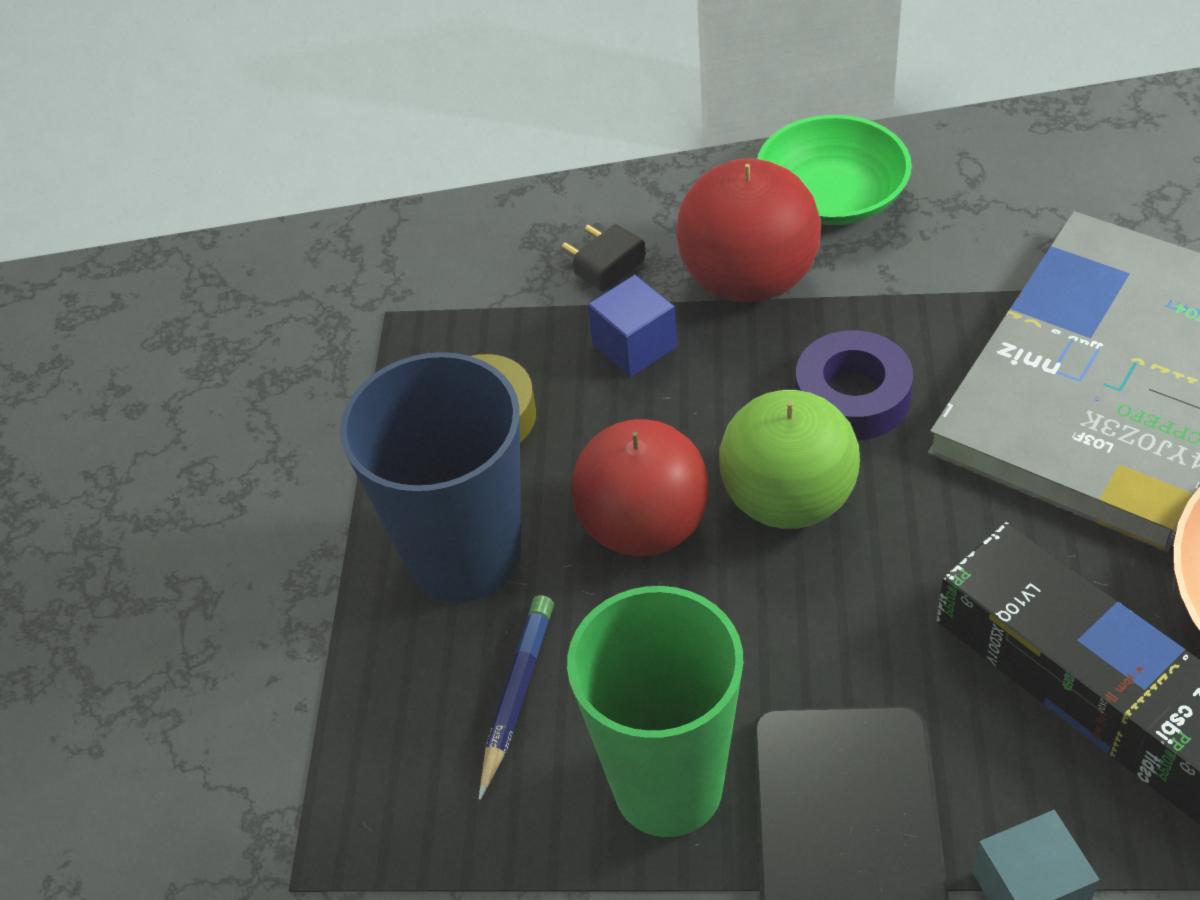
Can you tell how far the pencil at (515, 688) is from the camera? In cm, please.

approximately 72.2 centimetres

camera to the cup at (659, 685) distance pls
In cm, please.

approximately 67.7 centimetres

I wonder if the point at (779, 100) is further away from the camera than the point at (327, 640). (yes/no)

yes

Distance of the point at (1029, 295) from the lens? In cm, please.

approximately 83.9 centimetres

